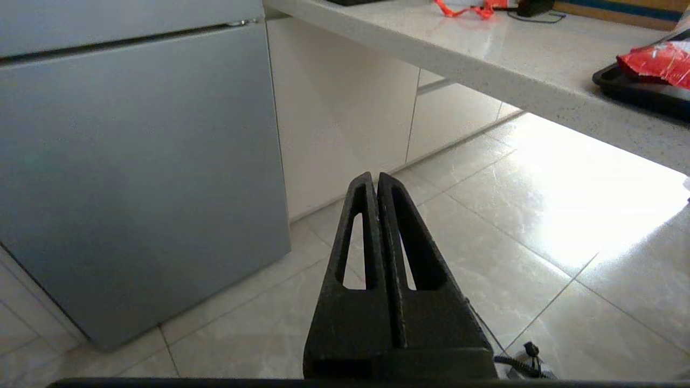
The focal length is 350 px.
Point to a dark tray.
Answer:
(636,89)

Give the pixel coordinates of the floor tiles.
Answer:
(485, 258)

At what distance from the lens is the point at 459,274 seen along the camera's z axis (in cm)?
117.9

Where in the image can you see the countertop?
(485, 49)
